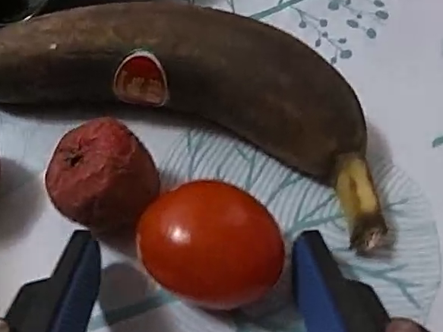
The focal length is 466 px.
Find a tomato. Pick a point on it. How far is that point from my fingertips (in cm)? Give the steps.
Where the fingertips would meet: pixel (200, 248), depth ≈ 12.9 cm
Tomato: pixel (211, 241), depth ≈ 10.5 cm
Ahead = object depth − fingertip depth = 10.5 − 12.9 = -2.4 cm
Right of the fingertips ≈ 0.2 cm
Down from the fingertips ≈ -0.8 cm
Distance = √(ahead² + right² + down²) = √((-2.4)² + 0.2² + (-0.8)²) = 2.5 cm
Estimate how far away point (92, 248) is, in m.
0.112
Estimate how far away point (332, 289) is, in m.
0.088
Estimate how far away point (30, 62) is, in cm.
14.9
